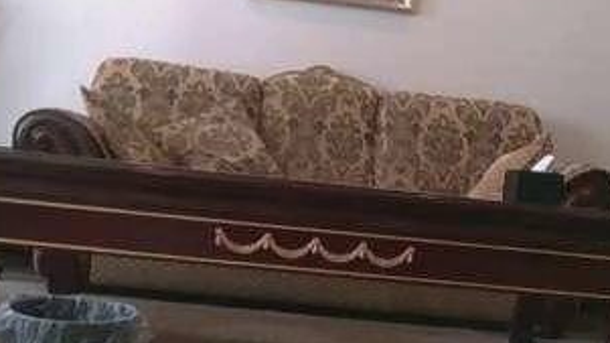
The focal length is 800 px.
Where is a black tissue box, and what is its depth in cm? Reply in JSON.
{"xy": [521, 185], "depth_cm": 196.3}
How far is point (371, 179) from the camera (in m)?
3.439
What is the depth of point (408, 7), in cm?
383.0
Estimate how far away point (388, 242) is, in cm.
180.8
